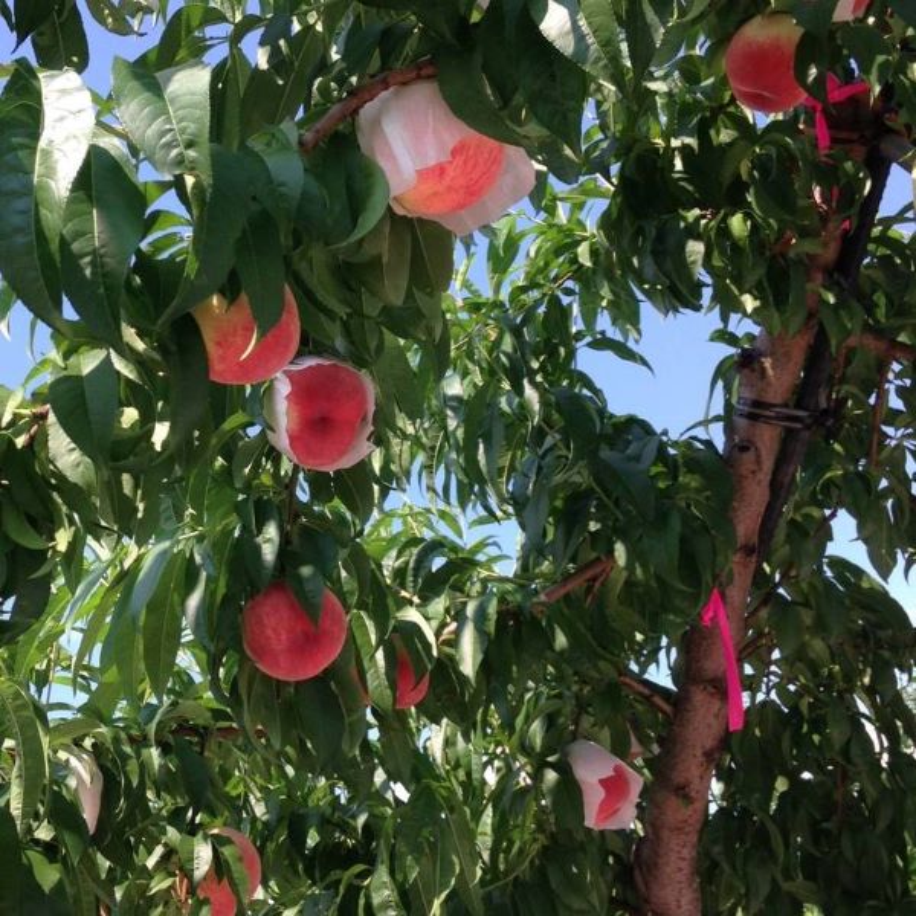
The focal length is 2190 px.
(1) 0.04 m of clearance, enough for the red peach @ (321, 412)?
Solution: no
